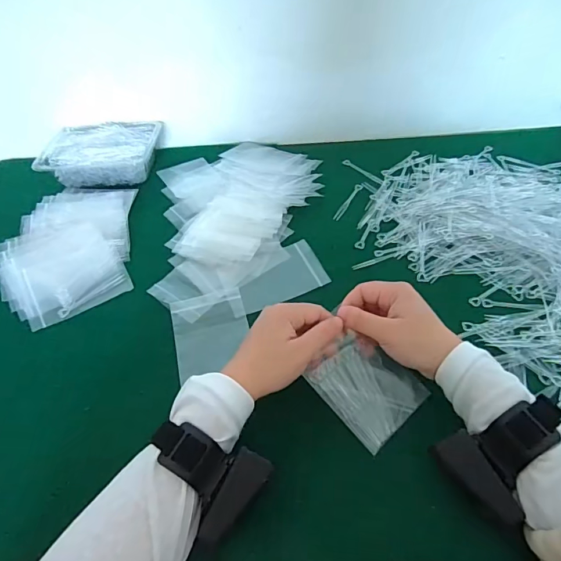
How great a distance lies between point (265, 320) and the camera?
386 mm

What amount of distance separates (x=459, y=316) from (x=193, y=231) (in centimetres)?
34.0

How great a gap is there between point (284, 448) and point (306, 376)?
7.3 cm

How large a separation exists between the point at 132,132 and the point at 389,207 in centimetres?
41.6

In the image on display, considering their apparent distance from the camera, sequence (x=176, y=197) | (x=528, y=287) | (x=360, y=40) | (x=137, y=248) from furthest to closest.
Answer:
(x=360, y=40) > (x=176, y=197) > (x=137, y=248) > (x=528, y=287)

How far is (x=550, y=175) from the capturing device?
1.945ft

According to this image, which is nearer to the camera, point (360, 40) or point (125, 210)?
point (125, 210)

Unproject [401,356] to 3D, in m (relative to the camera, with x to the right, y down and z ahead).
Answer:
(0.106, 0.067, 0.369)

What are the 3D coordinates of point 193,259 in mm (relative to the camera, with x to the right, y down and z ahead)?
(-110, -27, 531)

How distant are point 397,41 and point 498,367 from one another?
693mm

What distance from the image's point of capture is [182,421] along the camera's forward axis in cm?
34.1

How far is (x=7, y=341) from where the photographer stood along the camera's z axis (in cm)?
66.6

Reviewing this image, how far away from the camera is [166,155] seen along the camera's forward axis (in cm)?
76.8

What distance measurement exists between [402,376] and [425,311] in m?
0.067

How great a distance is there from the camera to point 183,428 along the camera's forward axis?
33.2 centimetres

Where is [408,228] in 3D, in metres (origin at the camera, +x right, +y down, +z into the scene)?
(0.166, -0.067, 0.544)

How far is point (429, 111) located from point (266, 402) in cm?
64.5

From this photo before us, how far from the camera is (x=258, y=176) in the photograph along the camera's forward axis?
63.0 cm

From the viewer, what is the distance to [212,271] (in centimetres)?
51.9

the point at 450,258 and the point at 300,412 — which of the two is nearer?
the point at 300,412

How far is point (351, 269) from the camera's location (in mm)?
516

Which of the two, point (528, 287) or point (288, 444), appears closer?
point (288, 444)

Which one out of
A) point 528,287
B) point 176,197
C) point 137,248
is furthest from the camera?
point 176,197
